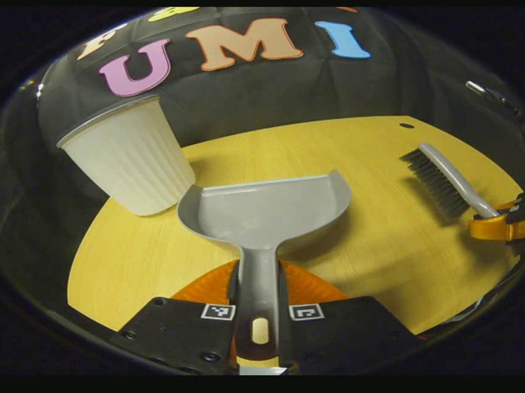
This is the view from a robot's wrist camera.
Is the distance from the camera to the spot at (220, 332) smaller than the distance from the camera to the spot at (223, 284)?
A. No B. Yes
B
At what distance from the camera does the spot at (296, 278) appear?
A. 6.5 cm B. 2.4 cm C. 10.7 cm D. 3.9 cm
C
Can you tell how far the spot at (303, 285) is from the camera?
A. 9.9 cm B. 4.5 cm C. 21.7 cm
A
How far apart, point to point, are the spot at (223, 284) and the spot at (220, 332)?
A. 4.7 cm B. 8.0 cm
A
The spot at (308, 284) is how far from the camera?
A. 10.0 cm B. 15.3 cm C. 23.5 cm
A
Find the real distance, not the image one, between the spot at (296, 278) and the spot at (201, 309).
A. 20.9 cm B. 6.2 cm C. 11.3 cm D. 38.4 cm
B
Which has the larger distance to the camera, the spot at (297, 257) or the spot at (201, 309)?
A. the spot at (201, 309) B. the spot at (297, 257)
B
